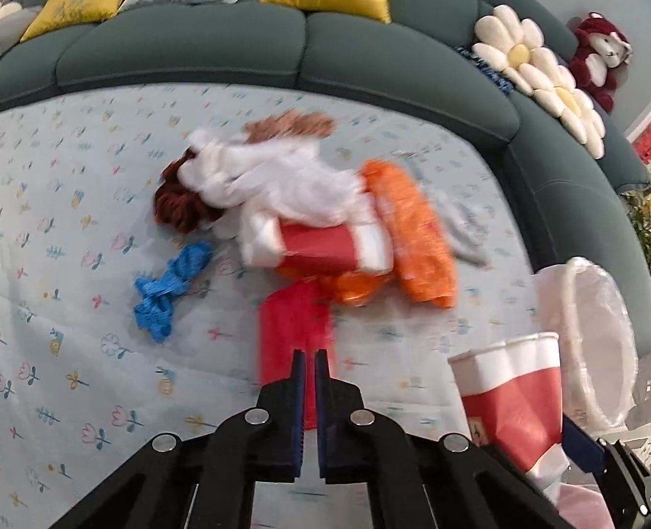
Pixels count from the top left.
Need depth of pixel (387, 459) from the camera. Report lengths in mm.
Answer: 60 millimetres
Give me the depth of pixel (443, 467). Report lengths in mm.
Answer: 60 millimetres
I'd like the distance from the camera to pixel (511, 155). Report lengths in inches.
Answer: 30.4 inches
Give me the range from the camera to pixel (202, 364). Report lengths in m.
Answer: 0.180 metres
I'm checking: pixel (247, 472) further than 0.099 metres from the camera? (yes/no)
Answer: no
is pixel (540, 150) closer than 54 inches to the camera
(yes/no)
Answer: yes
